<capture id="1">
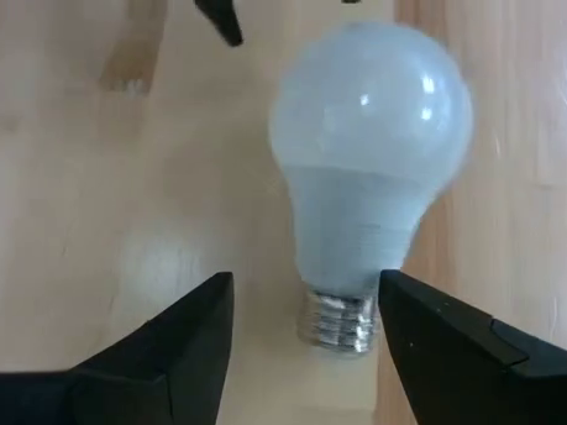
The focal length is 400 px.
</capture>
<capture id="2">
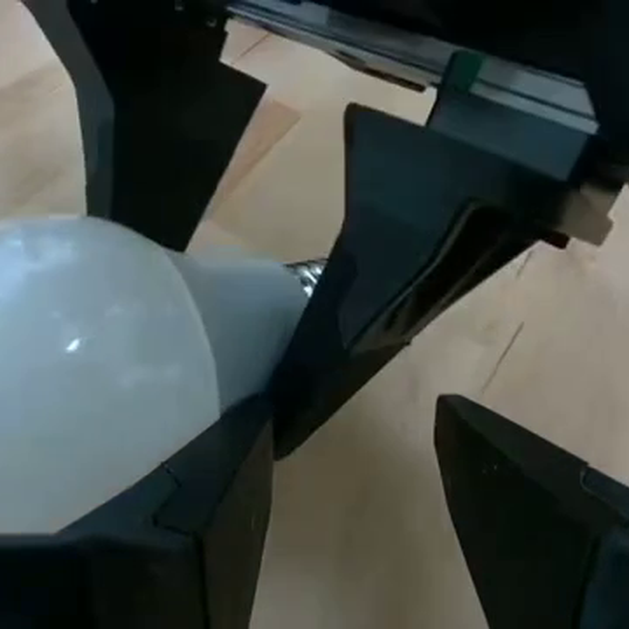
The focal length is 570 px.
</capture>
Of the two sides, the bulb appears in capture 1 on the right.
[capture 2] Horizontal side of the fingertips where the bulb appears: left
